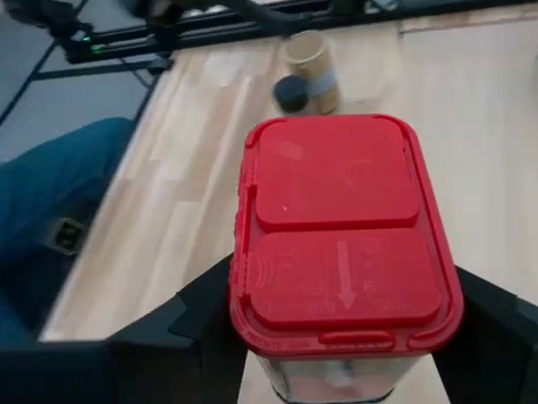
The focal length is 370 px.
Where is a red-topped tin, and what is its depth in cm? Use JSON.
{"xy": [346, 292], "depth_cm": 7.3}
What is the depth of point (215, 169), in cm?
55.7
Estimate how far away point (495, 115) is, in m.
0.304
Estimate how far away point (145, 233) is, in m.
0.534
